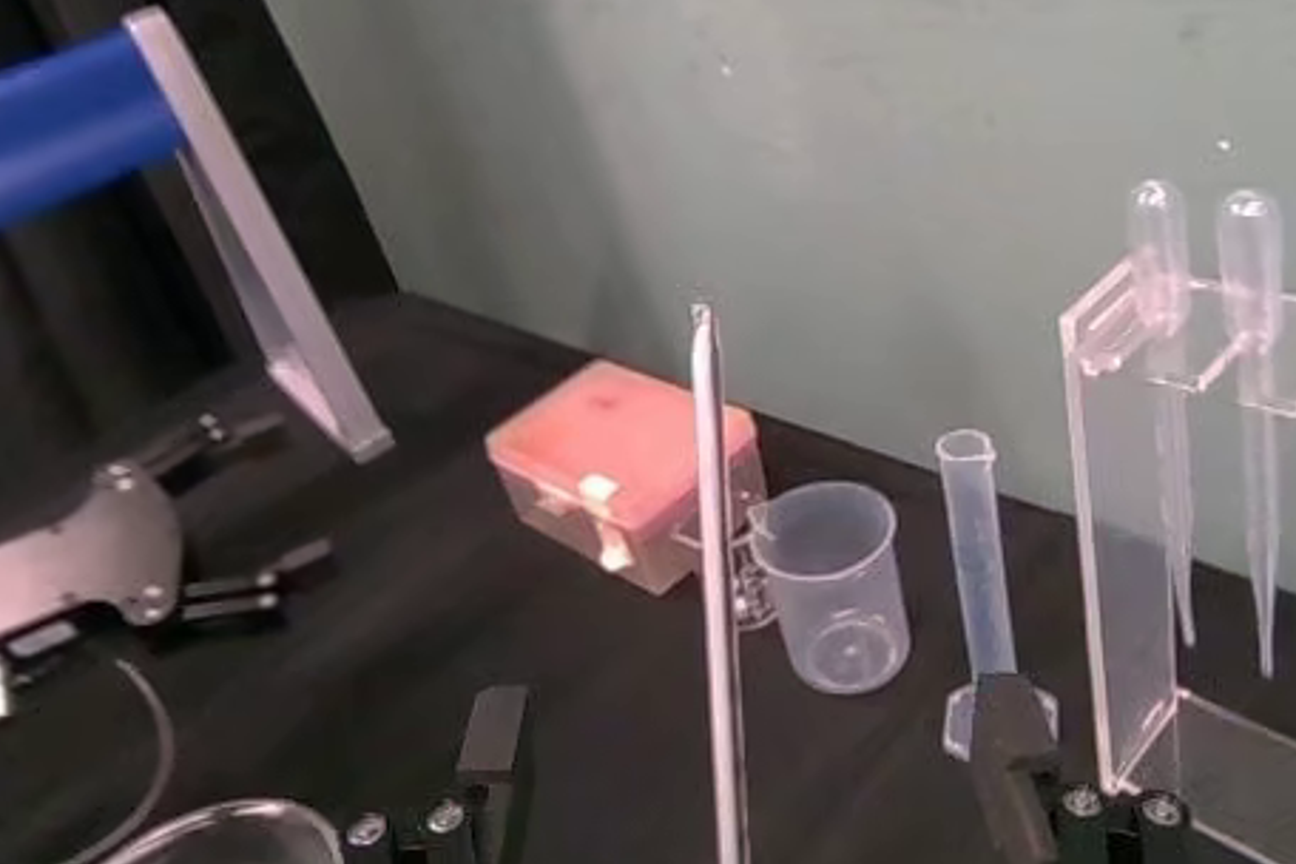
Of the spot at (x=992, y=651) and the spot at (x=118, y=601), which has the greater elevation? the spot at (x=118, y=601)
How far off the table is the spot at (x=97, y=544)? 12.3 centimeters
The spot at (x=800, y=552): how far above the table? 4.2 centimeters
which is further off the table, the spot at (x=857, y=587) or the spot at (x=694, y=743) the spot at (x=857, y=587)
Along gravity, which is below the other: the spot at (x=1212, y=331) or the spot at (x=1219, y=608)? the spot at (x=1219, y=608)
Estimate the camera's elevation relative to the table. 35.2 centimeters
